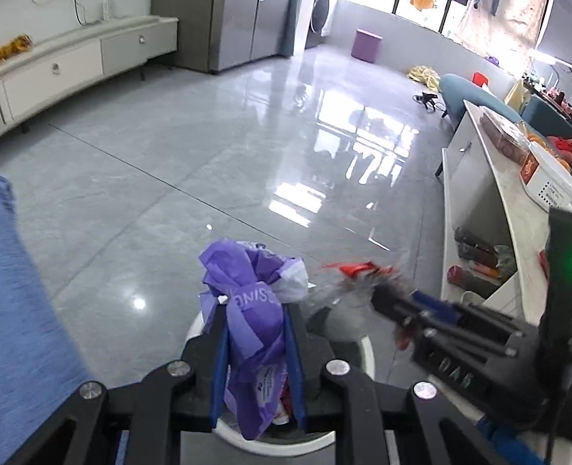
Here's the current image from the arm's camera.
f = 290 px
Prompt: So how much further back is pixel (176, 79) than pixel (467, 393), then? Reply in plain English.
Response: The offset in depth of pixel (176, 79) relative to pixel (467, 393) is 140.8 centimeters.

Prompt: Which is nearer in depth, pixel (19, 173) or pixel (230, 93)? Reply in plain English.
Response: Of pixel (19, 173) and pixel (230, 93), the camera is closer to pixel (19, 173).

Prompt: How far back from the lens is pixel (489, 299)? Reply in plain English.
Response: The estimated depth of pixel (489, 299) from the camera is 44.8 centimeters.

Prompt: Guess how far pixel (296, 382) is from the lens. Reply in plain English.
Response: In camera coordinates, pixel (296, 382) has a depth of 7.9 centimeters.

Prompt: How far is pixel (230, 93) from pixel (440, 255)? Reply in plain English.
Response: Measured in 3D, the distance from pixel (230, 93) to pixel (440, 255) is 129.7 centimeters.

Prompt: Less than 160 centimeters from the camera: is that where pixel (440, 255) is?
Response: Yes

